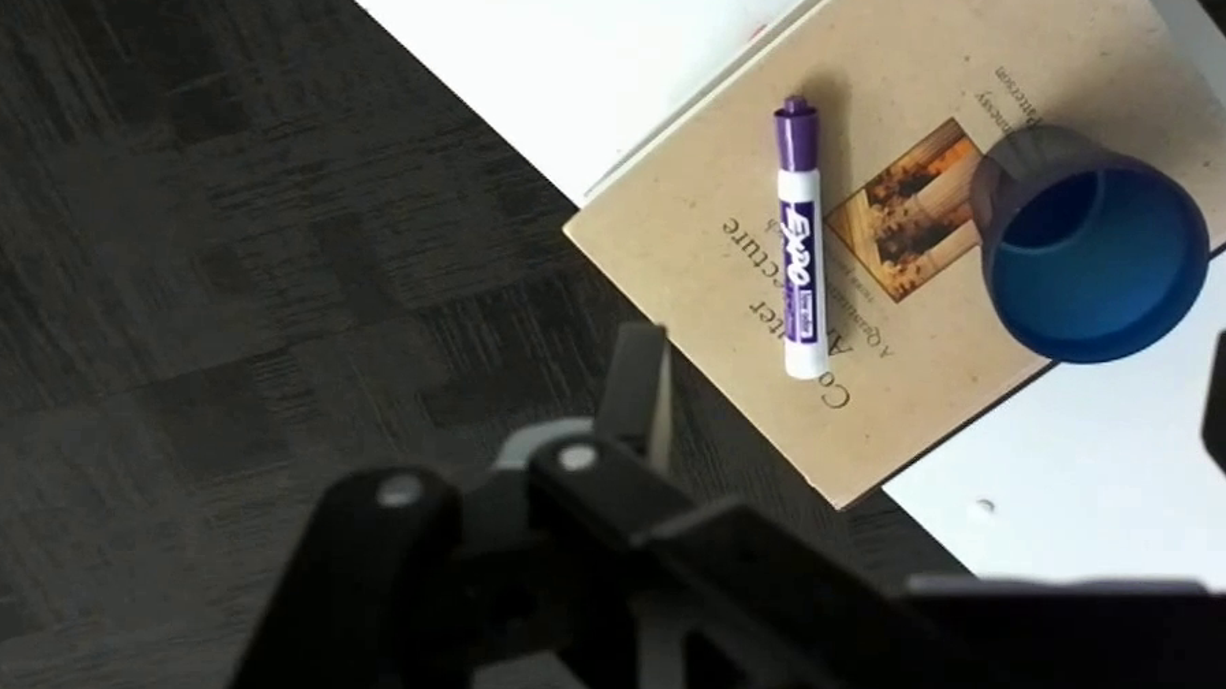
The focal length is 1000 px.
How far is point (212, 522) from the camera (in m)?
1.365
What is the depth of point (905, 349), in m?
0.449
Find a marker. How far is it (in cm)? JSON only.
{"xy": [801, 256], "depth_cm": 41.3}
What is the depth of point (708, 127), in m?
0.411
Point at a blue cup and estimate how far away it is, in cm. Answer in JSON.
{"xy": [1095, 276], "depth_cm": 39.9}
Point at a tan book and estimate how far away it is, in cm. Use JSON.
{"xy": [924, 49], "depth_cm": 39.9}
